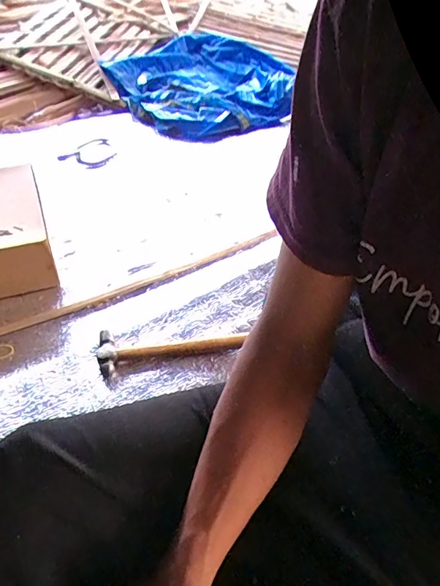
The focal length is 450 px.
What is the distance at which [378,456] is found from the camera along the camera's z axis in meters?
0.429

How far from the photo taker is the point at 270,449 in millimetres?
377

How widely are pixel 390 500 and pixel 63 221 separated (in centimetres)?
74.8

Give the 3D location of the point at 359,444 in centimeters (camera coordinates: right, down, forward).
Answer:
(13.7, 14.9, 43.8)

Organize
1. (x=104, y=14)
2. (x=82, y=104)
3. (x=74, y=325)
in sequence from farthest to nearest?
(x=104, y=14) → (x=82, y=104) → (x=74, y=325)

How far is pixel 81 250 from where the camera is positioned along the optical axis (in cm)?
84.7

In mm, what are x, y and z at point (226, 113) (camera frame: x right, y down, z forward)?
(17, -487, 1212)

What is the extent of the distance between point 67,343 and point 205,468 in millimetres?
390

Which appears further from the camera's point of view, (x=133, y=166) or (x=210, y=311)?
(x=133, y=166)

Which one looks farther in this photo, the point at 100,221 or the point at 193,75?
the point at 193,75

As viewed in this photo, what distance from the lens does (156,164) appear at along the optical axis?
1108 mm

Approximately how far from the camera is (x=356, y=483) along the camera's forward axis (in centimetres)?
42.9

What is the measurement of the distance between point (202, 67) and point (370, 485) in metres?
1.343

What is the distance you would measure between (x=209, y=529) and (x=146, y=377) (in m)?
0.302

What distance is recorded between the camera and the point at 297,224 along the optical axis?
317mm

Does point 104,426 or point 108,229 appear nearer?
point 104,426

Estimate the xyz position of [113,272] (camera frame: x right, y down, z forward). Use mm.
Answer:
(-189, -36, 795)

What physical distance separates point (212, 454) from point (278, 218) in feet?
0.661

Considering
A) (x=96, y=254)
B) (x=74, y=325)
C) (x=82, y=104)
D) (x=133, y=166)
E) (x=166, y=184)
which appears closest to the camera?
(x=74, y=325)

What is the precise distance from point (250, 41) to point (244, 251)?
40.63 inches

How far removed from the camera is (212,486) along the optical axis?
37.1cm

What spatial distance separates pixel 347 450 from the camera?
1.441 feet

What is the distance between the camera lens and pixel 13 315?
725mm
